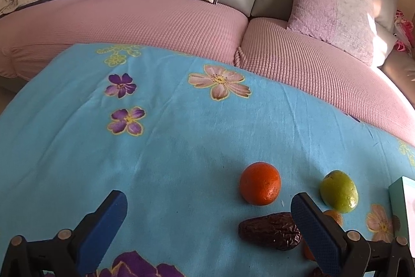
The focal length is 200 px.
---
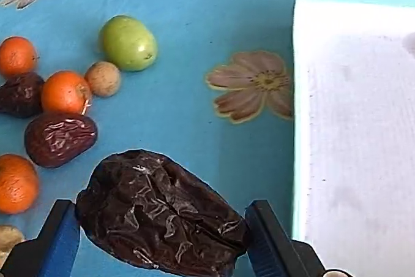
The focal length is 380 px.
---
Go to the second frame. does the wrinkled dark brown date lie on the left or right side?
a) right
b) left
b
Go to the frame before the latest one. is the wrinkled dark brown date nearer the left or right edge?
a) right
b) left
a
